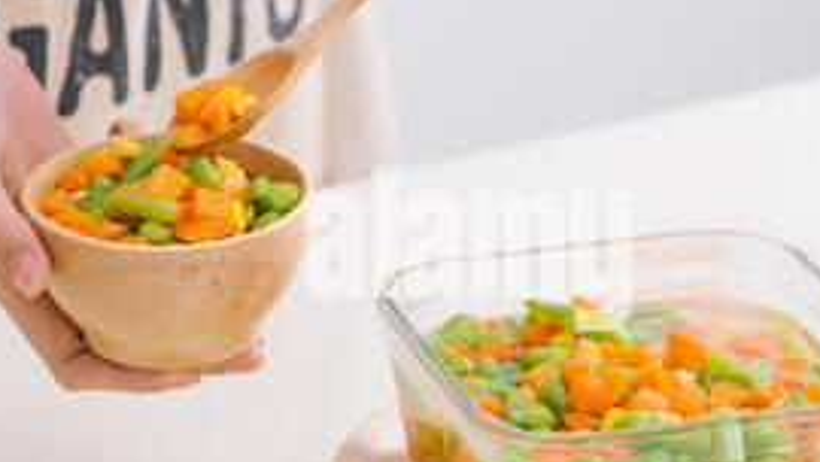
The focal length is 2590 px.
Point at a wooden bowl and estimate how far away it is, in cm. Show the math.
Location: (171, 278)
Opposite edges: (50, 284), (296, 268)
Size in pixels = √((296 − 50)² + (284 − 268)²) = 247 px
Physical size ≈ 8.9 cm
Depth = focal length × physical size ÷ size in pixels = 2590 × 8.9 ÷ 247 = 93.3 cm
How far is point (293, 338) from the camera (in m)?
1.142
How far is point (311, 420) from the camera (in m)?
1.070
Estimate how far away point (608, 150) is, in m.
1.362
